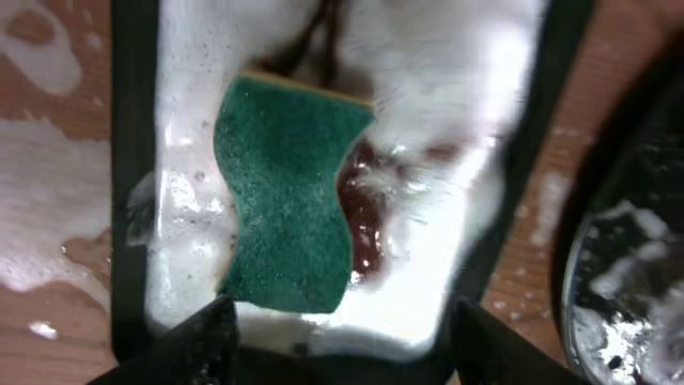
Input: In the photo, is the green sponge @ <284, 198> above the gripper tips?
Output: yep
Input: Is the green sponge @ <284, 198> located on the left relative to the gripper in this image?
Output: yep
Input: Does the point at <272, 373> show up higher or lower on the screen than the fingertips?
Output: lower
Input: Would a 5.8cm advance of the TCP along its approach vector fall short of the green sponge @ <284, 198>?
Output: yep
